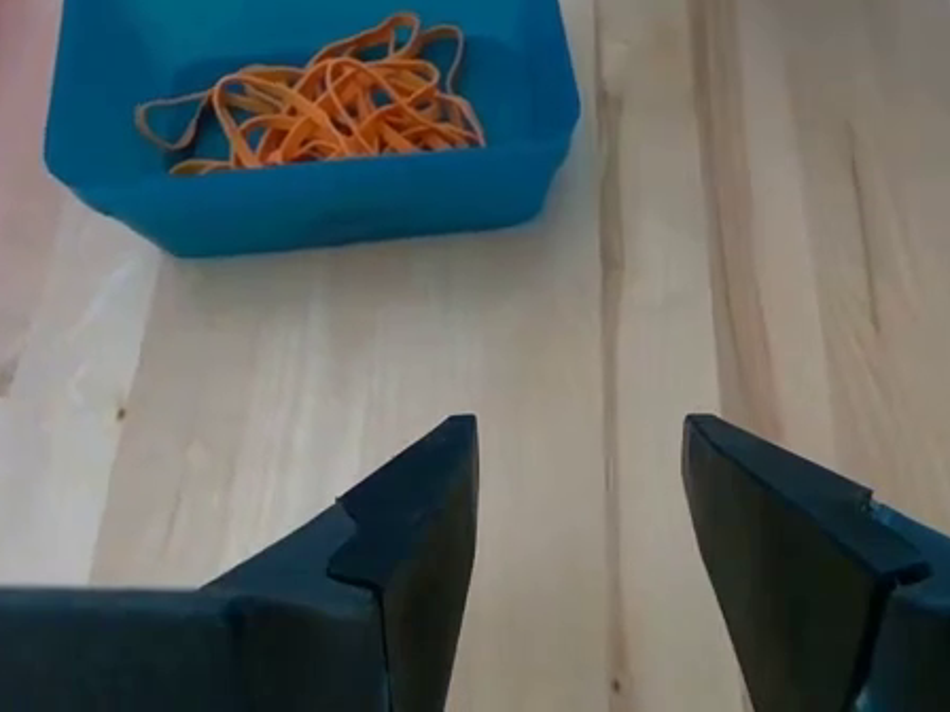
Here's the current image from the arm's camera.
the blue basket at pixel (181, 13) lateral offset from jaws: left by 16.1 centimetres
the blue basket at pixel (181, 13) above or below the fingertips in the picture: above
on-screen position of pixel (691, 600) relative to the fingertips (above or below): below
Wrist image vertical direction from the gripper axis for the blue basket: up
